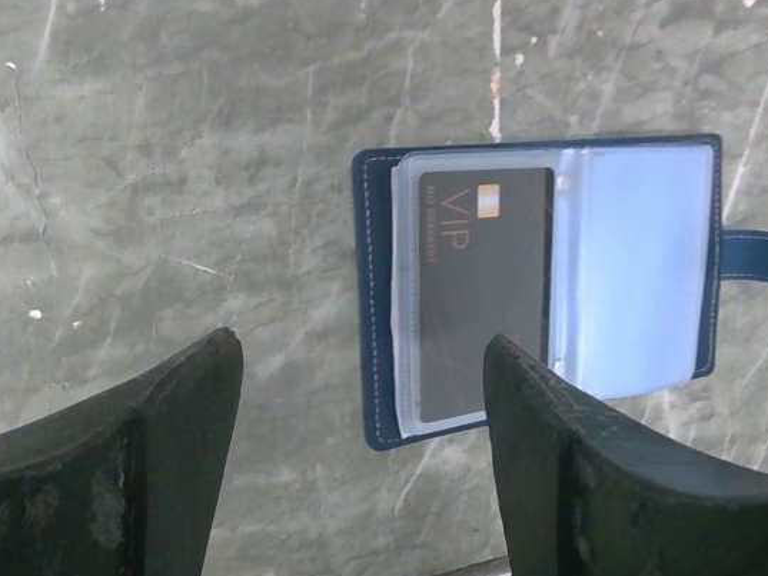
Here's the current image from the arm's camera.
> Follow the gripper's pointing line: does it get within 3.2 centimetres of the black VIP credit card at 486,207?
no
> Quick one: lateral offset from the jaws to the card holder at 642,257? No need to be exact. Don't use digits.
right ten centimetres
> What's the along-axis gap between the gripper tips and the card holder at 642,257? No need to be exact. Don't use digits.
seven centimetres
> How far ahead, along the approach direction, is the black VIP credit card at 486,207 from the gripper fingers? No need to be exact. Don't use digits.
seven centimetres
